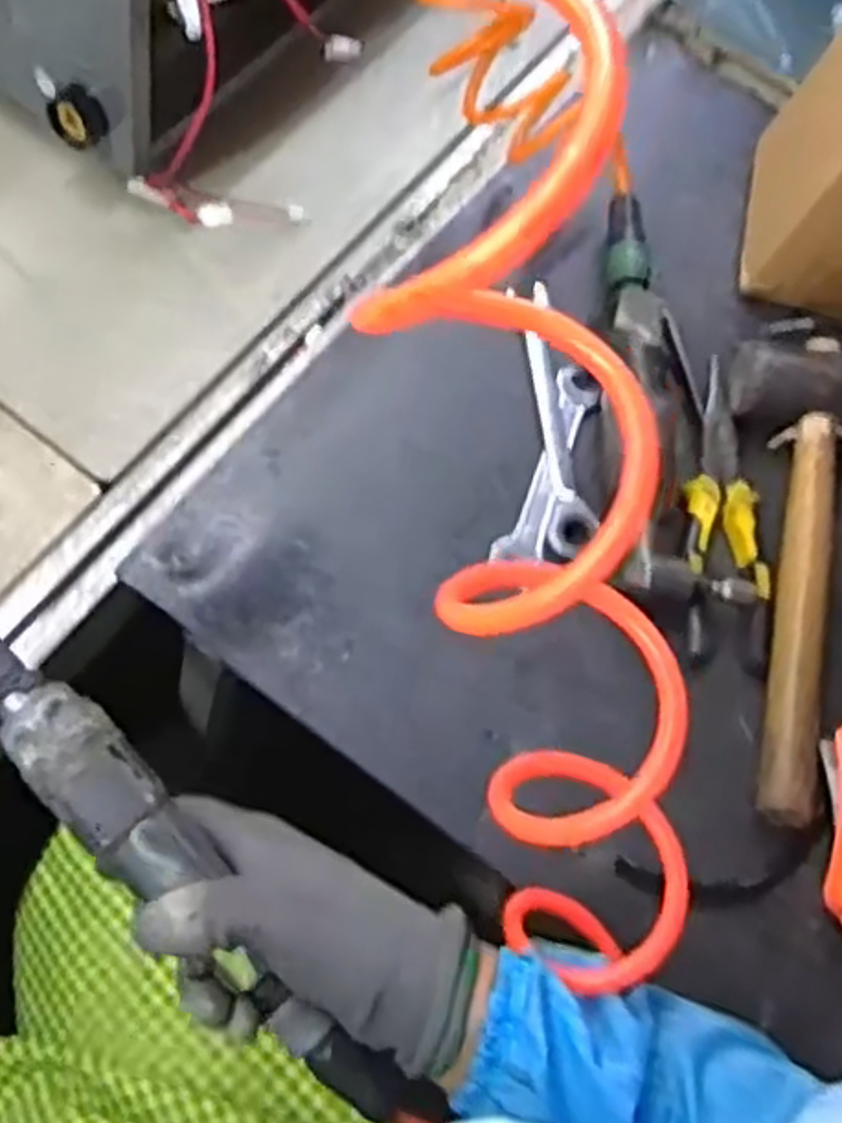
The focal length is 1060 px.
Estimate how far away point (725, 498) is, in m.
0.619
